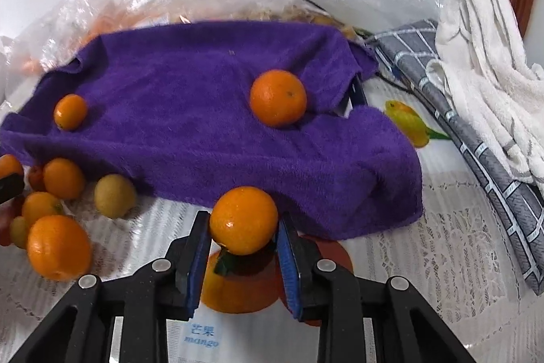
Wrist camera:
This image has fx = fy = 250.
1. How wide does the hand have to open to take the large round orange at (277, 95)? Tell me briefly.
About 4.0cm.
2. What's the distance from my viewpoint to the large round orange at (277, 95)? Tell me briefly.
It's 16.1cm away.
